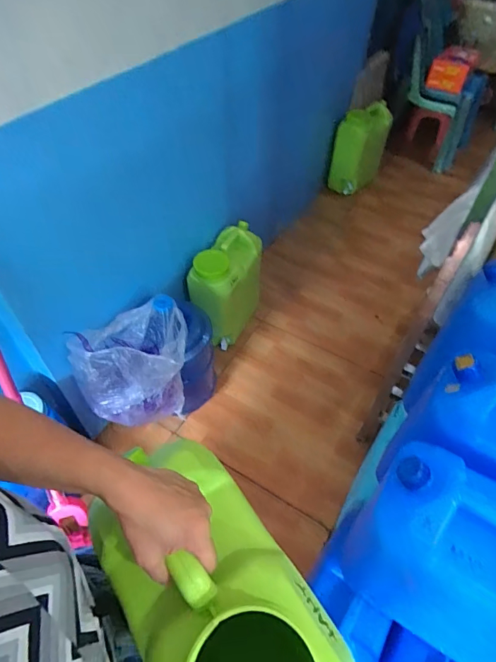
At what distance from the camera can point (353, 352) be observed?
1788 millimetres

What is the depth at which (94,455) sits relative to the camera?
384 millimetres

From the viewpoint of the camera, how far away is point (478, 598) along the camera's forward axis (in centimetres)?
51.6

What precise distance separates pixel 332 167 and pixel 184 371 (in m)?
1.496

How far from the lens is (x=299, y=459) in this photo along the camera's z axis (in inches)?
57.55

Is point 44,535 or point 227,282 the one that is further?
point 227,282

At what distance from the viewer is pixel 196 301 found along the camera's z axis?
60.47 inches

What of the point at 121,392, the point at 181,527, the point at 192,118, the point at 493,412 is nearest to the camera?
the point at 181,527

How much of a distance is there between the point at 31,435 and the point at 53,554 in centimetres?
13.0

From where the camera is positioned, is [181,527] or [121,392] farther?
[121,392]

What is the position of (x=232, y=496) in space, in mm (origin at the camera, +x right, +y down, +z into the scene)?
(-18, 193, 487)

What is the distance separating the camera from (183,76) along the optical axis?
81.4cm

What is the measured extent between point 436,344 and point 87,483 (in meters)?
0.815

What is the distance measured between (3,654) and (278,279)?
6.207ft

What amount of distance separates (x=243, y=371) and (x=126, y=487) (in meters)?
1.305

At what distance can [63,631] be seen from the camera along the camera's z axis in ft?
0.894

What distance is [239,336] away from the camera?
1.818m

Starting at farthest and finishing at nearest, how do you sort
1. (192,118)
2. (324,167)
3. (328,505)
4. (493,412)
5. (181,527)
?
1. (324,167)
2. (328,505)
3. (192,118)
4. (493,412)
5. (181,527)

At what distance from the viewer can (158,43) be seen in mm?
574

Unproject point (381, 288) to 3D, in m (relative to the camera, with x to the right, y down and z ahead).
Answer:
(0.652, -0.205, 2.030)

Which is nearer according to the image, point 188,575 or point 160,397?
point 188,575

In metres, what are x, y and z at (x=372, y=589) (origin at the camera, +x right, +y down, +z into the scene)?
(0.226, 0.468, 0.756)

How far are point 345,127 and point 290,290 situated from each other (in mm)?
811
